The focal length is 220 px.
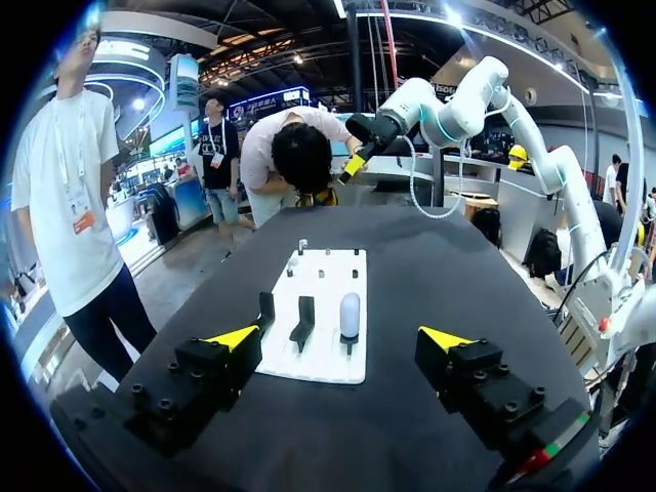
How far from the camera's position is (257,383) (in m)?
0.196

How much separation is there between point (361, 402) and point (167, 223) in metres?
3.175

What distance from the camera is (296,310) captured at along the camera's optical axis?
0.304 m

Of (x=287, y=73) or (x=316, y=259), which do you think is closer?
(x=316, y=259)

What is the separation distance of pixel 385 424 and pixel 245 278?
1.153ft

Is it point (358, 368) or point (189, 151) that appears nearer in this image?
point (358, 368)

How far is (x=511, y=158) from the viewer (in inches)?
58.26

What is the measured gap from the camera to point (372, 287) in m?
0.353

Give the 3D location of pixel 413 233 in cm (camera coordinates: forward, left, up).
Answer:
(54.5, -19.9, 4.7)

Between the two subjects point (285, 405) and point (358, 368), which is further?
point (358, 368)

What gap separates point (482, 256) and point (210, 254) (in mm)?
2406

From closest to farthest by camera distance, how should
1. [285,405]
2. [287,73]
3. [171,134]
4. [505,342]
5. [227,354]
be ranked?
[227,354]
[285,405]
[505,342]
[171,134]
[287,73]

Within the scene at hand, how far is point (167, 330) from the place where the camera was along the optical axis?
25.4 cm

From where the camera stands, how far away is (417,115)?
0.435m

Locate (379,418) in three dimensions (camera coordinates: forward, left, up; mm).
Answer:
(157, -40, -160)

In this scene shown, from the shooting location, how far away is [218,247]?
2.239 m

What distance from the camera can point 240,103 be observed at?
472.3 cm

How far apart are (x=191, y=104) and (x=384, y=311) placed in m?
3.824

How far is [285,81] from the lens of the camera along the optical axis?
4.409 metres

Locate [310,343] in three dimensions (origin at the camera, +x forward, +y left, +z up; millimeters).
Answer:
(247, 34, -114)

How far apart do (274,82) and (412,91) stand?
6.198m

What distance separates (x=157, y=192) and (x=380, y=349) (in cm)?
311.8

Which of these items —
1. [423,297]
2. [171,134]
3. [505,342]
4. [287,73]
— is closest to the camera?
[505,342]
